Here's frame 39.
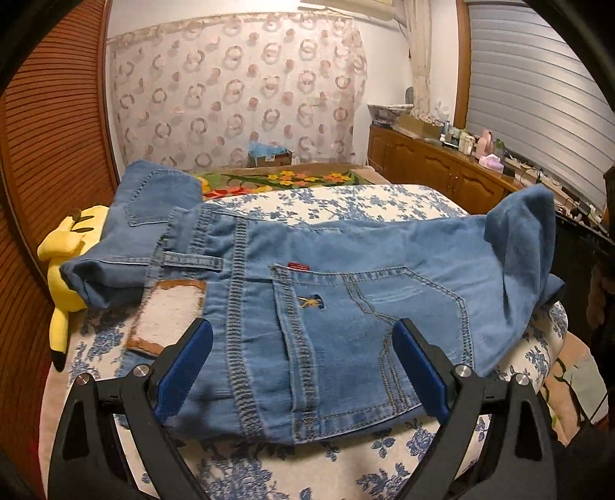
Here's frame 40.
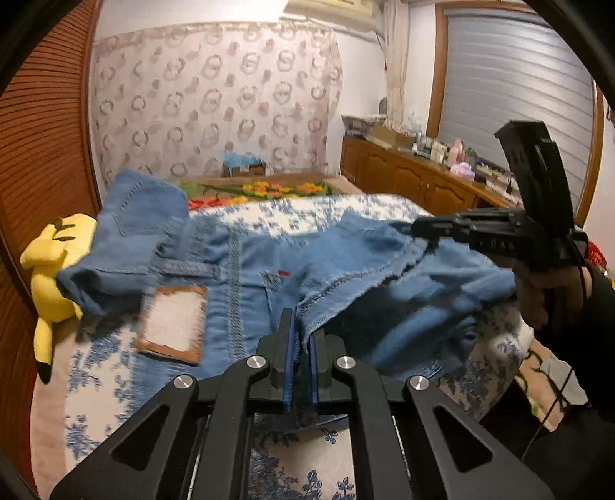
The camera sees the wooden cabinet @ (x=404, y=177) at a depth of 1.7m.
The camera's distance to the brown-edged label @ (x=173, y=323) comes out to 0.2m.
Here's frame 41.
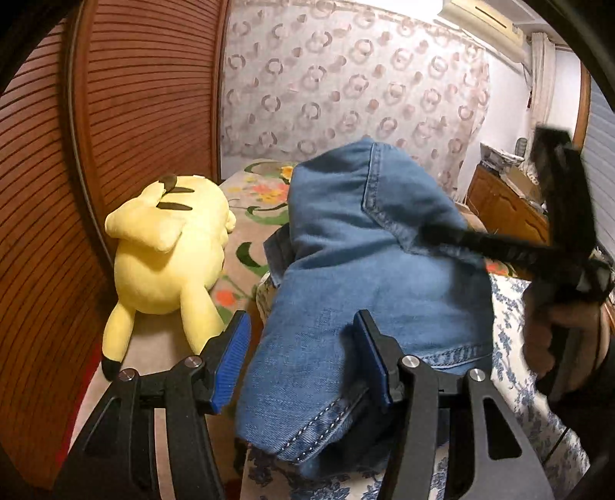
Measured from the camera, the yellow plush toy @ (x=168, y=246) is 0.3m away.
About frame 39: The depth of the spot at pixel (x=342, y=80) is 1.8m.
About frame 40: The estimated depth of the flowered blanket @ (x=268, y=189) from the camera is 1.4m.
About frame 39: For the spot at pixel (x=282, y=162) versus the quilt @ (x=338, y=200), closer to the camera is the quilt @ (x=338, y=200).
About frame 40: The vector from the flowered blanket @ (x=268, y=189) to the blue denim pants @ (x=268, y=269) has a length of 1.2m.
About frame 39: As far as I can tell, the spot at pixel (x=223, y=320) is 0.2m from the camera.
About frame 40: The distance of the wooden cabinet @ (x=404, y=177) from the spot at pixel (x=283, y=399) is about 2.0m.
